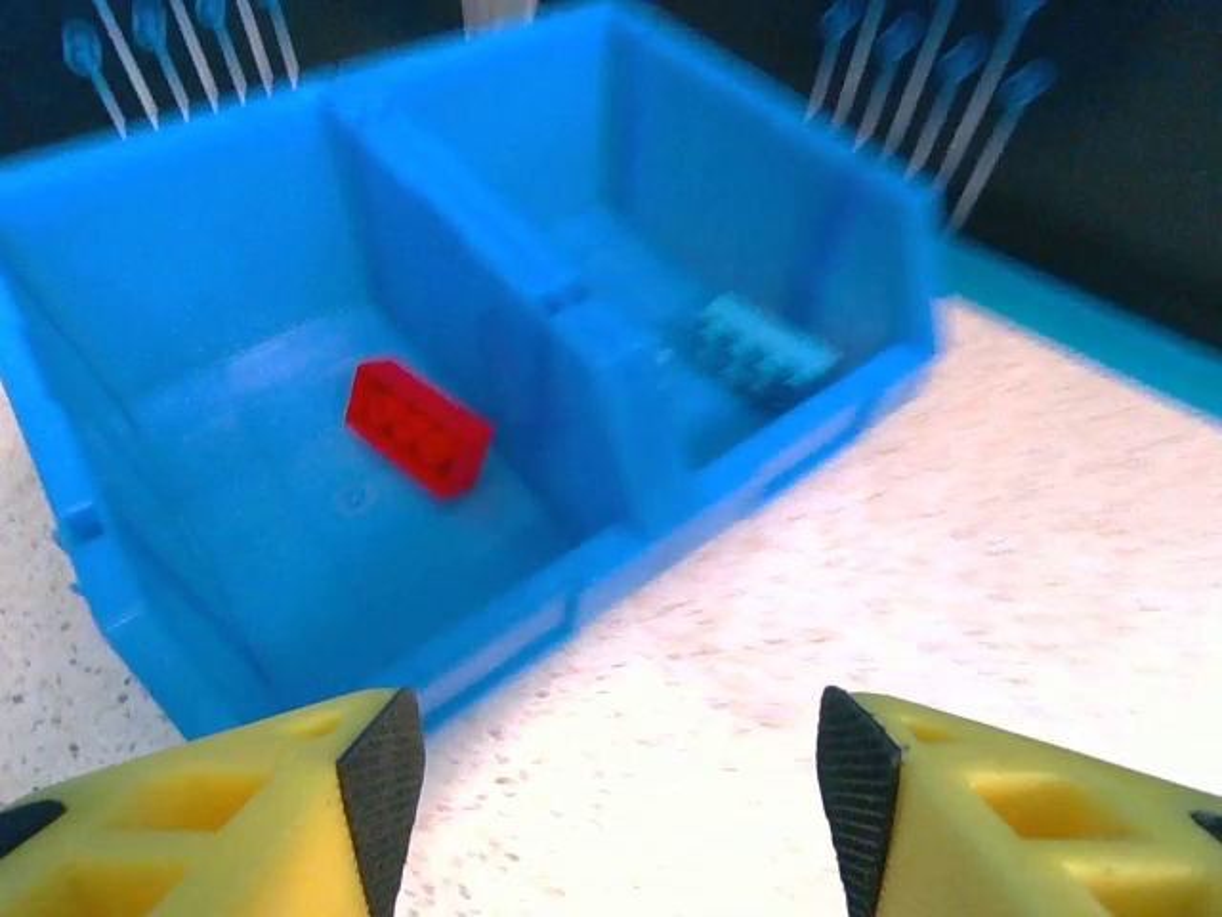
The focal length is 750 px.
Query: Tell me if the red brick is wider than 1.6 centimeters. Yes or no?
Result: yes
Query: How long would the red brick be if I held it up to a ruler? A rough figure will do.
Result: I make the red brick about 7 centimeters.
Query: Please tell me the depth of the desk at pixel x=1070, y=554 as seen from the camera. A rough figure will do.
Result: It's about 32 centimeters away.
